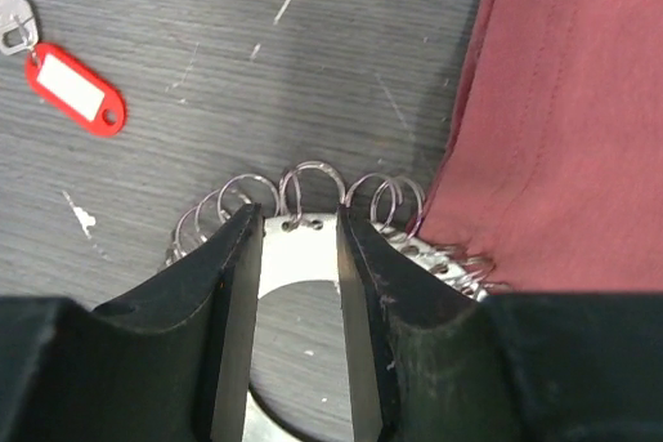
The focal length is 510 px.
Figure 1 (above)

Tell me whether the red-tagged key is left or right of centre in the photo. Left
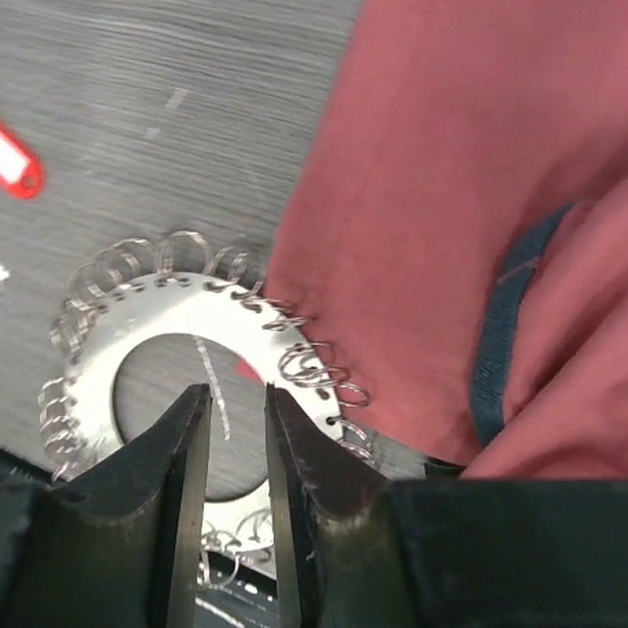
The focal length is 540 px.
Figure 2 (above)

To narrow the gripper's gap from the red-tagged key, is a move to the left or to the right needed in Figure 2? Left
